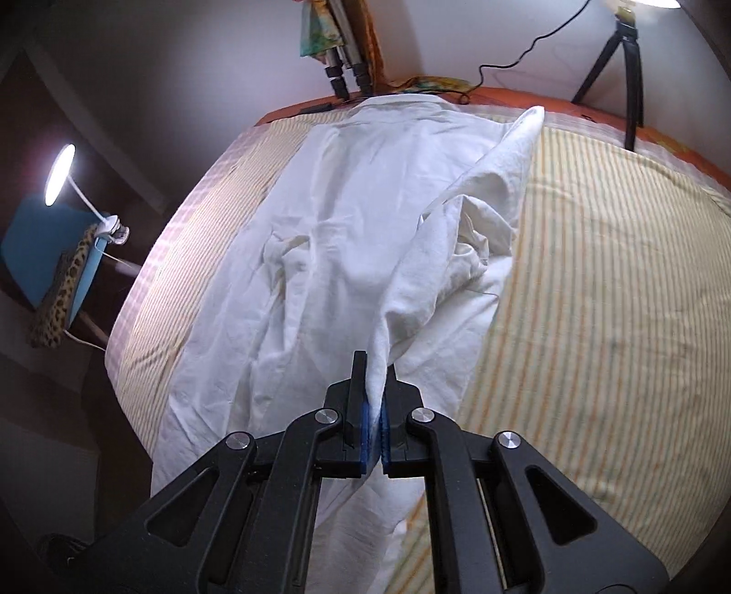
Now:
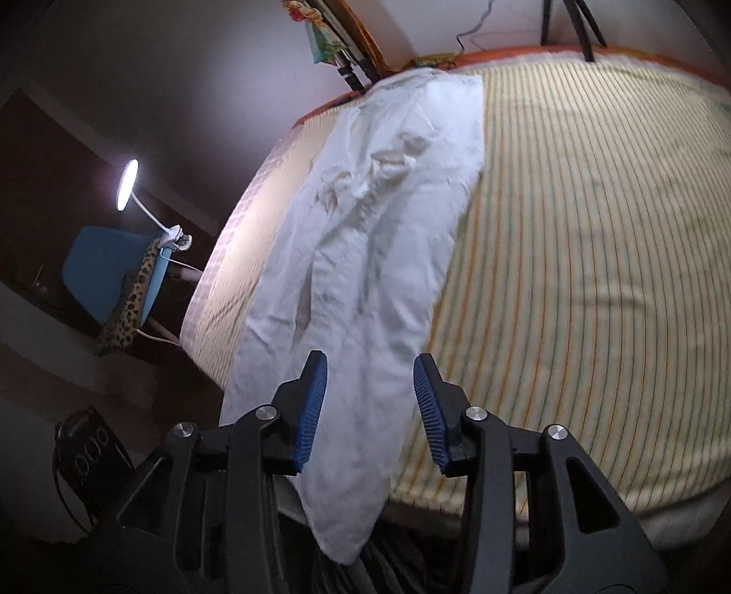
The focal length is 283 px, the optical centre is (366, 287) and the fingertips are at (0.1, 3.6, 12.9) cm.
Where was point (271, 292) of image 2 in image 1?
[198, 373]
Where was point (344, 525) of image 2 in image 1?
out of view
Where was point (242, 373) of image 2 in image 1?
[169, 460]
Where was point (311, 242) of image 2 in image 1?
[247, 334]
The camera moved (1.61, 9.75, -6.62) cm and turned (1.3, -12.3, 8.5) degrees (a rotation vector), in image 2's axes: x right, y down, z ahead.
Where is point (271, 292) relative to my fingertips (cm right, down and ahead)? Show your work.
Same point in image 1: (198, 373)
Lens distortion: too large to triangulate
Depth by eye: about 30.7 cm
Right of the camera: about -10.7 cm
Down from the camera: about 0.6 cm
From the fingertips = (right, down, depth) - fingertips = (-10.7, 0.6, 30.7) - (0.1, 3.6, 12.9) = (-10.8, -3.0, 17.8) cm
Between the fingers? no
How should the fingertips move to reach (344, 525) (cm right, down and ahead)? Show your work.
Same point in image 1: out of view, so can't triangulate
Depth by eye: about 14.1 cm
Right of the camera: about -1.5 cm
Down from the camera: about 16.3 cm
From the fingertips = (right, down, depth) - fingertips = (-1.5, 16.3, 14.1) - (0.1, 3.6, 12.9) = (-1.6, 12.7, 1.2) cm
Between the fingers? no
